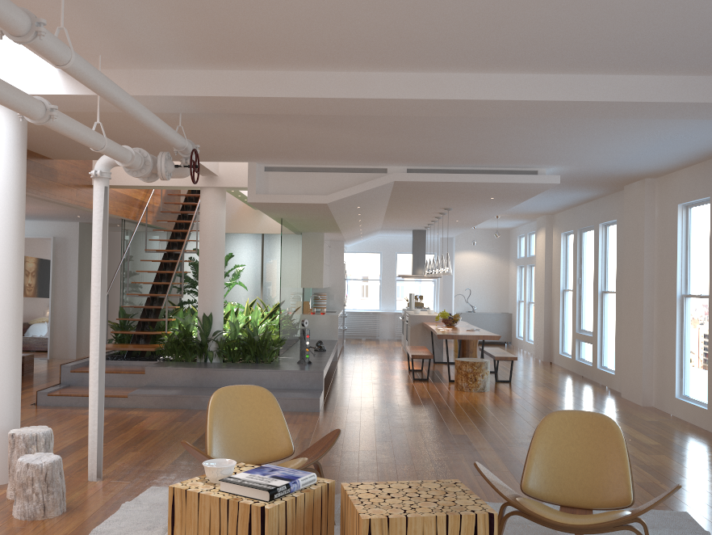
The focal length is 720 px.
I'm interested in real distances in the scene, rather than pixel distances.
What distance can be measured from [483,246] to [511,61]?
12.9 metres

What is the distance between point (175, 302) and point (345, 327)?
4.16 meters

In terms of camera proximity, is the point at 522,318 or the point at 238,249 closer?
the point at 238,249

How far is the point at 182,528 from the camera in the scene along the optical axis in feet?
10.0

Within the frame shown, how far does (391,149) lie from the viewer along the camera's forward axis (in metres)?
6.99

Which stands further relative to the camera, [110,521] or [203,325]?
[203,325]

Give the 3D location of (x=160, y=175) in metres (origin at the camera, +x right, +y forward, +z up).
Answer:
(-1.45, 5.28, 0.68)

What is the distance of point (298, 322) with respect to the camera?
12392 mm

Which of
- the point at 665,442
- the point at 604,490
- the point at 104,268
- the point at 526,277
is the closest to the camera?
the point at 604,490

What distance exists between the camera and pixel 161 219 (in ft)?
39.8

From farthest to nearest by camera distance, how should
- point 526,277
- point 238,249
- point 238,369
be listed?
1. point 526,277
2. point 238,249
3. point 238,369

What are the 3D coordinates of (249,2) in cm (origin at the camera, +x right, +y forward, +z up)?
(-53, 356, 132)

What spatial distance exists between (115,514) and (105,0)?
289 cm

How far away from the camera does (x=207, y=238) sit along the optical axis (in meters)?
9.00

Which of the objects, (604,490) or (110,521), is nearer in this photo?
(604,490)

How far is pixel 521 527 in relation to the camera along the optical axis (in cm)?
417

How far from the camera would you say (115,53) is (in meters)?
4.41

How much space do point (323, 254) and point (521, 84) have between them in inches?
323

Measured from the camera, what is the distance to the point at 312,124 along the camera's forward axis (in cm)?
592

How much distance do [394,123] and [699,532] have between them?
3.59 meters

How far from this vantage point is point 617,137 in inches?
246

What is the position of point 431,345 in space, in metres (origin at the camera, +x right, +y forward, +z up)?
(1.35, 12.85, -1.40)

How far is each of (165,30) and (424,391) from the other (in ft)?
21.0
